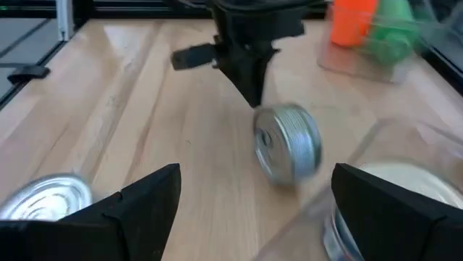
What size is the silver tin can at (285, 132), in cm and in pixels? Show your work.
Physical size ≈ 7.3 cm
Opposite edges: (282, 105), (293, 183)
Apparent size = √((293 − 282)² + (183 − 105)²) = 79 px
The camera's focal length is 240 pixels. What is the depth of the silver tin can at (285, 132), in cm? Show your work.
Distance = focal length × physical size / apparent size = 240 × 7.3 / 79 = 22.2 cm
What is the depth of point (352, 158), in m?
0.292
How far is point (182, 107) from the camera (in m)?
0.353
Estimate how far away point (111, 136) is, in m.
0.312
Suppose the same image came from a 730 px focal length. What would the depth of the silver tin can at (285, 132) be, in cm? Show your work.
Distance = focal length × physical size / apparent size = 730 × 7.3 / 79 = 67.5 cm
